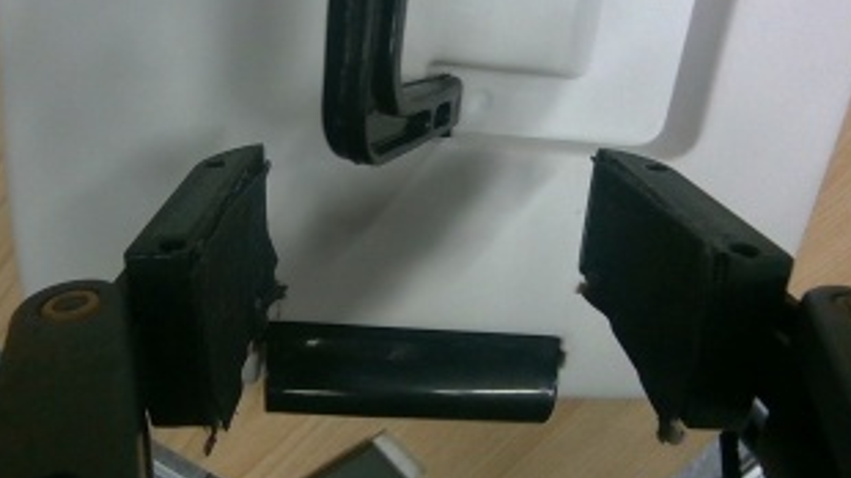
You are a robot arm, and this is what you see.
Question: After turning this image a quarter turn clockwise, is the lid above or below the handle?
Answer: Above

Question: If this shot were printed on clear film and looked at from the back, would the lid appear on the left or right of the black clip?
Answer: Right

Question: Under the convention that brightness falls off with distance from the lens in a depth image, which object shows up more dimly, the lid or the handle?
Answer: The lid

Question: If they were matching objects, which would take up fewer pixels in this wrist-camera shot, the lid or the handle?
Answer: The lid

